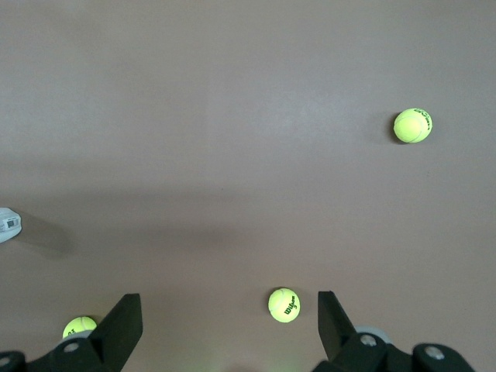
1. How much is the width of the tennis ball seen at (283, 300)? Use metres.
About 0.065 metres
2. The tennis ball seen at (283, 300) is how far from the camera? Use metres.
About 0.628 metres
